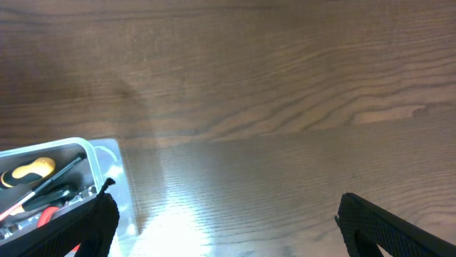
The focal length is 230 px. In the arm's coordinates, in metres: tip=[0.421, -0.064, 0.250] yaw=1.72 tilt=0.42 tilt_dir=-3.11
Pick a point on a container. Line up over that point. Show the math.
Container: at (102, 166)
Spot straight below the gripper: (217, 148)
Gap right in the image ≈ -0.176 m
Gap up in the image ≈ -0.028 m
Image right, in the arm's axes = (cos(yaw), sin(yaw)) = (cos(1.72), sin(1.72)) = (-0.149, 0.989)
Image up, in the arm's axes = (-sin(yaw), cos(yaw)) = (-0.989, -0.149)
Move = gap right * image right + gap up * image up = -0.176 * (-0.149, 0.989) + (-0.028) * (-0.989, -0.149) = (0.054, -0.170) m
New position = tip + move = (0.421, -0.064) + (0.054, -0.170) = (0.475, -0.234) m
Length of the move = sqrt(0.054^2 + (-0.170)^2) = 0.178 m
Already lined up (within 0.02 m)? 0.178 >= 0.02, so no
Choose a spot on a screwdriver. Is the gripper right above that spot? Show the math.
Screwdriver: at (32, 170)
Spot straight below the gripper: (217, 148)
Gap right in the image ≈ -0.255 m
Gap up in the image ≈ -0.028 m
Image right, in the arm's axes = (cos(yaw), sin(yaw)) = (cos(1.72), sin(1.72)) = (-0.149, 0.989)
Image up, in the arm's axes = (-sin(yaw), cos(yaw)) = (-0.989, -0.149)
Move = gap right * image right + gap up * image up = -0.255 * (-0.149, 0.989) + (-0.028) * (-0.989, -0.149) = (0.066, -0.248) m
New position = tip + move = (0.421, -0.064) + (0.066, -0.248) = (0.487, -0.312) m
Length of the move = sqrt(0.066^2 + (-0.248)^2) = 0.257 m
Lined up (within 0.02 m)? 0.257 >= 0.02, so no
